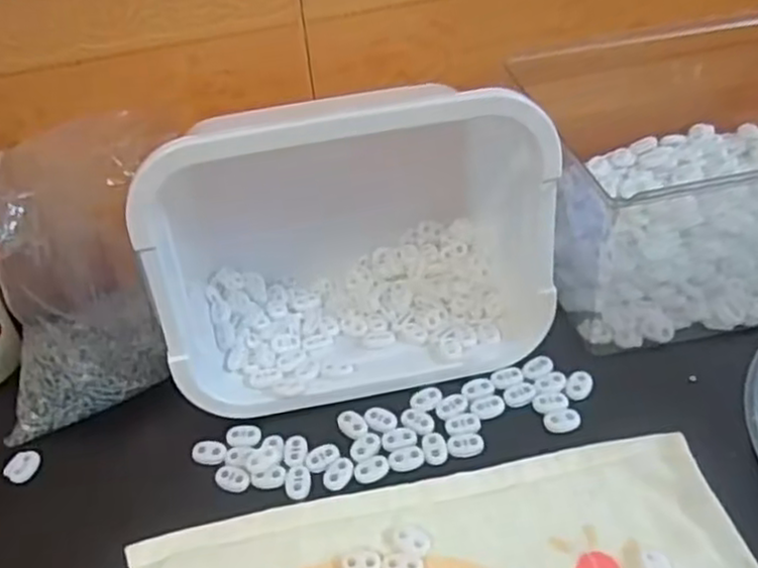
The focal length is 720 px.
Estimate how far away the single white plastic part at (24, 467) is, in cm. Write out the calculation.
Opposite edges: (36, 451), (10, 482)
Actual size ~ 2.6 cm
Apparent size = sqrt((36 - 10)**2 + (482 - 451)**2) = 40 px
Distance from the camera = focal length * actual size / apparent size = 720 * 2.6 / 40 = 46.8 cm
